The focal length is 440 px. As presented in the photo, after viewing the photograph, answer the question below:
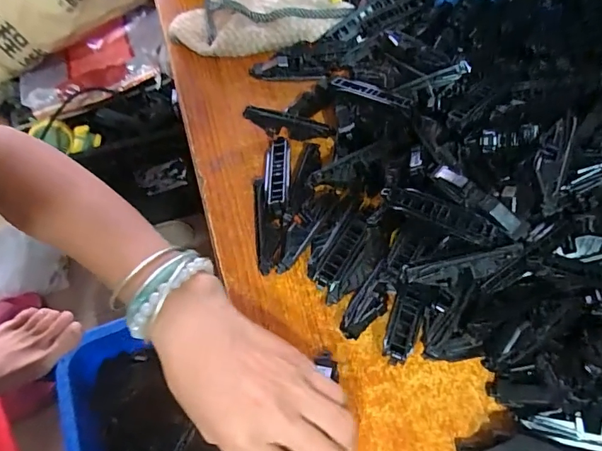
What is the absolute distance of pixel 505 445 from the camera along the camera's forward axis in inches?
10.77

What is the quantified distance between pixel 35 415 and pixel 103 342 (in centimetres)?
29.0

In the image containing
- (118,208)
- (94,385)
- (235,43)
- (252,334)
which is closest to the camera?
(252,334)

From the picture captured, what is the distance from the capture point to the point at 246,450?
0.230 metres

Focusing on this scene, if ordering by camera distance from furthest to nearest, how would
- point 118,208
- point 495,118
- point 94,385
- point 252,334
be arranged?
1. point 94,385
2. point 495,118
3. point 118,208
4. point 252,334

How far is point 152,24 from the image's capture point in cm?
84.9

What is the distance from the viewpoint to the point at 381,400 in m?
0.300

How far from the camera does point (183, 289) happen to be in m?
0.271

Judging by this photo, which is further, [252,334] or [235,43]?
[235,43]

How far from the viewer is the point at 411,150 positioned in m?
0.347

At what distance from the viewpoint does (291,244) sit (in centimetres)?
33.0

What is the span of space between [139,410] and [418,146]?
558 mm

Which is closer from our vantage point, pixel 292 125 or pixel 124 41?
pixel 292 125

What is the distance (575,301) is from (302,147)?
0.776 feet

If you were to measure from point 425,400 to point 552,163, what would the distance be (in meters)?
0.185

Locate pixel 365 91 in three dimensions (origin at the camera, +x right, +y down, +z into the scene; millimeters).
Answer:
(55, -116, 371)

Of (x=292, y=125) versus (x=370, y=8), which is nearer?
(x=292, y=125)

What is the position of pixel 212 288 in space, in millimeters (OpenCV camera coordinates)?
(-56, 39, 277)

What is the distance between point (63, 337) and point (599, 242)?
1.763 ft

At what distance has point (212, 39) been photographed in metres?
0.423

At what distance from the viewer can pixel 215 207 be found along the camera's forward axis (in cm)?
36.3

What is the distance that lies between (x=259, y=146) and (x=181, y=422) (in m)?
0.466

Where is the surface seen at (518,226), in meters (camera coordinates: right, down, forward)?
(0.147, 0.000, 0.300)
